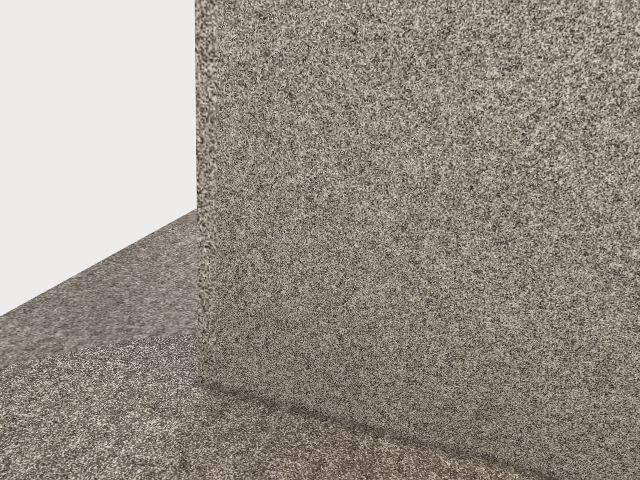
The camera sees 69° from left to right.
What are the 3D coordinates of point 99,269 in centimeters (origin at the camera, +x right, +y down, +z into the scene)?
(-133.3, 17.8, 280.2)

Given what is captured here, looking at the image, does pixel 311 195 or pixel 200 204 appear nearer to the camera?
pixel 311 195

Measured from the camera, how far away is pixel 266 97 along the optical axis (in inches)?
57.18

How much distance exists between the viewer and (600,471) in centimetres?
159.1

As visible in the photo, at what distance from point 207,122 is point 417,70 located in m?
0.691

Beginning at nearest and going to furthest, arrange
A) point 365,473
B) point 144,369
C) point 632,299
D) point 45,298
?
point 632,299 → point 365,473 → point 144,369 → point 45,298

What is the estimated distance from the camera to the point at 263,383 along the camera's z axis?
1849mm

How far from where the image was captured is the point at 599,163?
4.174 feet

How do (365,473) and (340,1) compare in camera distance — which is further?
(365,473)

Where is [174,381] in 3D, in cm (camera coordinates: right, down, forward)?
(-60.9, 59.3, 194.1)

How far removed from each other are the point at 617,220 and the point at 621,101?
326 millimetres

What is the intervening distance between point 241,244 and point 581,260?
1.093m

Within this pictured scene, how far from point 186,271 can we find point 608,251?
2.271 metres

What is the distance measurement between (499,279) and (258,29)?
1.064m

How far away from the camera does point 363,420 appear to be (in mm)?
1782

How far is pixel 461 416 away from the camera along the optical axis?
1.661 m

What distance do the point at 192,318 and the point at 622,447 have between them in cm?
189.2

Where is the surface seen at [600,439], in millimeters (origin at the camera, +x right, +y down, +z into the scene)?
(938, 667, 1550)

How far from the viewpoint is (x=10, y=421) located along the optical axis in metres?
1.669

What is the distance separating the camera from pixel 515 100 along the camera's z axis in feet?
4.178

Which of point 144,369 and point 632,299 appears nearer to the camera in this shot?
point 632,299

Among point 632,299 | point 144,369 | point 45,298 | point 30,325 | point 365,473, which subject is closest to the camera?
point 632,299

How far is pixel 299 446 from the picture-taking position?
5.512 feet
